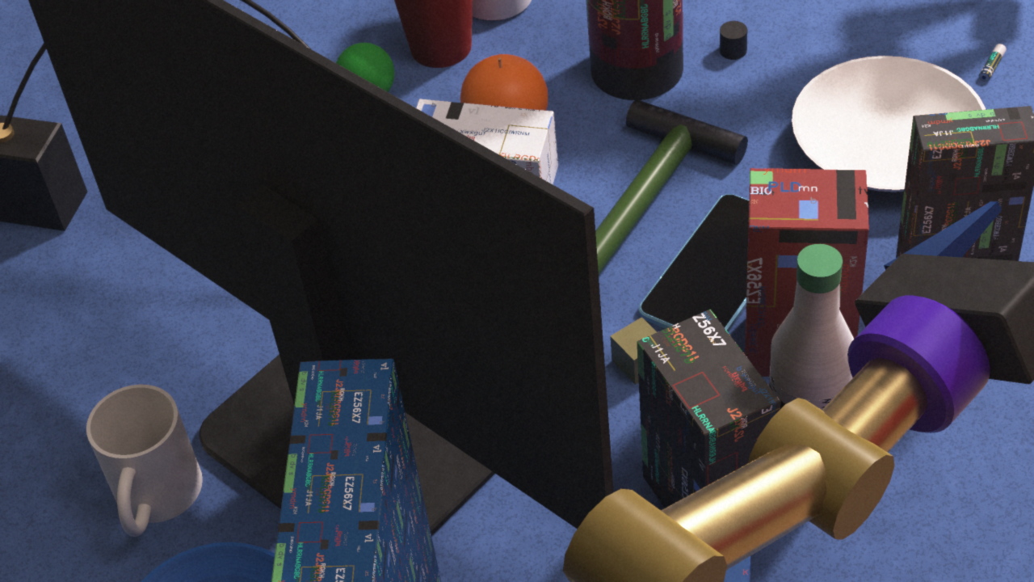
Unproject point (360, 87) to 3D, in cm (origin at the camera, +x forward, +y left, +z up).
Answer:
(102.1, 9.2, 11.9)

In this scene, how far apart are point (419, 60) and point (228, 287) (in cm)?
40.8

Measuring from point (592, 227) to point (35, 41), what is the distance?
988mm

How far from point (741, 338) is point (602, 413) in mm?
384

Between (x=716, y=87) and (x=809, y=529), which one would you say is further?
(x=716, y=87)

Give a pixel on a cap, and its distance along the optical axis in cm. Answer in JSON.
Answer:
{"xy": [733, 40], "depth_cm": 163.7}

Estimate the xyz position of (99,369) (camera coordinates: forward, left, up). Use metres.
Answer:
(1.466, 0.351, -0.066)

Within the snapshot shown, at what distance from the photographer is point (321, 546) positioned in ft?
3.202

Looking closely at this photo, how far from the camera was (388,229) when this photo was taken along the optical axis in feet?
3.644

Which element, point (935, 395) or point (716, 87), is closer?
point (935, 395)

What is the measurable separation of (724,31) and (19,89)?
2.118 ft

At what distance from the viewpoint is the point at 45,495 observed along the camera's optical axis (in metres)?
1.385

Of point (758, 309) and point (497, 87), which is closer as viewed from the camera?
point (758, 309)

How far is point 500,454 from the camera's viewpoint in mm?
1212

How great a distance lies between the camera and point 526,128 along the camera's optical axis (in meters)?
1.518

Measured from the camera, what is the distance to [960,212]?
1355mm

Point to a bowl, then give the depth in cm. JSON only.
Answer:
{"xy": [874, 114], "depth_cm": 158.6}

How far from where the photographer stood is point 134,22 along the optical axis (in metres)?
1.177

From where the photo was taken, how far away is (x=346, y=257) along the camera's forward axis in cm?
118.1
